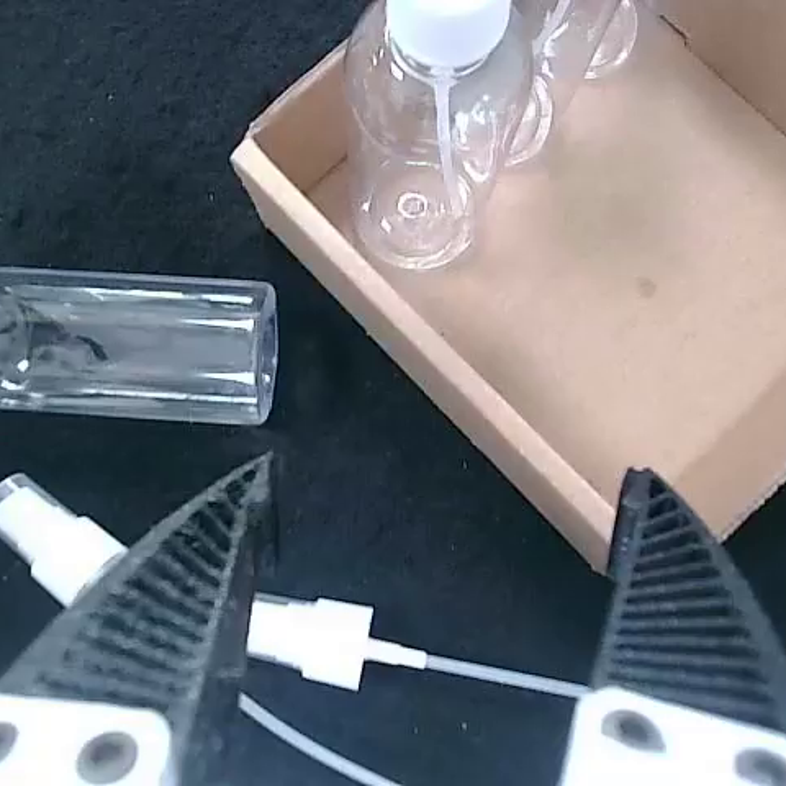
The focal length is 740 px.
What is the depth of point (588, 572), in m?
0.23
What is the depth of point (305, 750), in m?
0.22
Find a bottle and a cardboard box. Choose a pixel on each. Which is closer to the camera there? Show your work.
Bottle: at (159, 347), depth: about 20.7 cm
Cardboard box: at (672, 303), depth: about 24.1 cm
Compare the depths: 20.7 < 24.1
Closer: bottle
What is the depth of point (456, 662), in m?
0.22
